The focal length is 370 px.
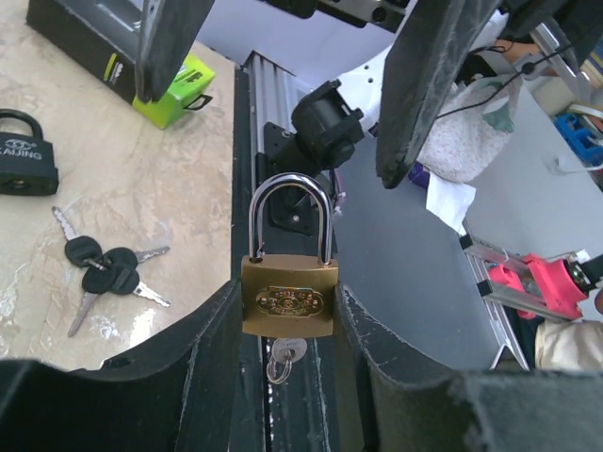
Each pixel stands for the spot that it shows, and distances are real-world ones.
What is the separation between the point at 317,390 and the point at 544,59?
0.705 meters

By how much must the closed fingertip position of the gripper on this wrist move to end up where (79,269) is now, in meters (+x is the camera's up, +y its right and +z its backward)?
(-0.011, -0.187, -0.163)

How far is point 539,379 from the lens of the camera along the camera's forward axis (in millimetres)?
33

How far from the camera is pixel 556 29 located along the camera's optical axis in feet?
1.979

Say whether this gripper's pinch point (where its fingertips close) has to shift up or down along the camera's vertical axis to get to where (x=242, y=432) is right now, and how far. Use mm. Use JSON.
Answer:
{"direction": "down", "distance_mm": 157}

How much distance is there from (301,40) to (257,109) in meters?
0.191

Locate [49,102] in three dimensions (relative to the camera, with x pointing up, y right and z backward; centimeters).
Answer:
(13.1, -26.7, -37.6)

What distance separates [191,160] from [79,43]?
0.172 m

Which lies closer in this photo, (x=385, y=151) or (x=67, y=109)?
(x=385, y=151)

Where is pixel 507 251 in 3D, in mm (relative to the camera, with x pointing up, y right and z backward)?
(-58, 506, -924)

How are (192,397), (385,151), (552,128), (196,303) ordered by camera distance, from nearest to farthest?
(192,397)
(385,151)
(196,303)
(552,128)

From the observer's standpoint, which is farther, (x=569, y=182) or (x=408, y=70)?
(x=569, y=182)

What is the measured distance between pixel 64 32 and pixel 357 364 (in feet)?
1.634

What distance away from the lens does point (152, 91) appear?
94mm

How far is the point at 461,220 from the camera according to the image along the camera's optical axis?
2.838 feet

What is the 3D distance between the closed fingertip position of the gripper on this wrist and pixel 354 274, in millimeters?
390

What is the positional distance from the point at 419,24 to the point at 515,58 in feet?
2.593

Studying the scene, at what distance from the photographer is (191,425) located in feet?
0.200

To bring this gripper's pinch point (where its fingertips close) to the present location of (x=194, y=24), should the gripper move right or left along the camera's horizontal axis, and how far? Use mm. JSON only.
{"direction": "left", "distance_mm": 26}

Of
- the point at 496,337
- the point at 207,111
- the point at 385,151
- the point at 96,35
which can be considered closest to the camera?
the point at 385,151

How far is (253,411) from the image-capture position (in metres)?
0.342

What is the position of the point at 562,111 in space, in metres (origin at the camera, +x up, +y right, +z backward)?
(0.827, 1.800, -2.559)

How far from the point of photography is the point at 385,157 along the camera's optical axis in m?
0.105

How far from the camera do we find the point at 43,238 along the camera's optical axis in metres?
0.306

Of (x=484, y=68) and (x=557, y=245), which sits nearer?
(x=484, y=68)

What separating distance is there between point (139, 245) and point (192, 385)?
330 millimetres

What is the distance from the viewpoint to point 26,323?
0.270m
